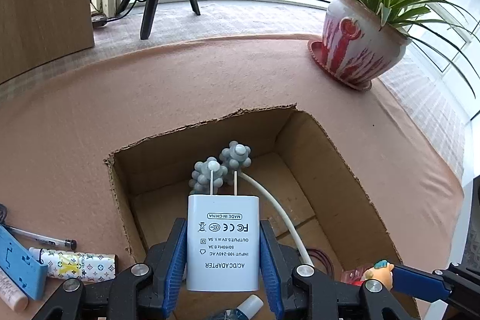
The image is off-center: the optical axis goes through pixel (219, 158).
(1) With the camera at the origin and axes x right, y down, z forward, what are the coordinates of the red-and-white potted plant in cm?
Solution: [21.7, -18.9, 26.9]
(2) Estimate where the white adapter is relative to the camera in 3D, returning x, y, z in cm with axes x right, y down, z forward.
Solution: [0.0, 2.8, 10.6]
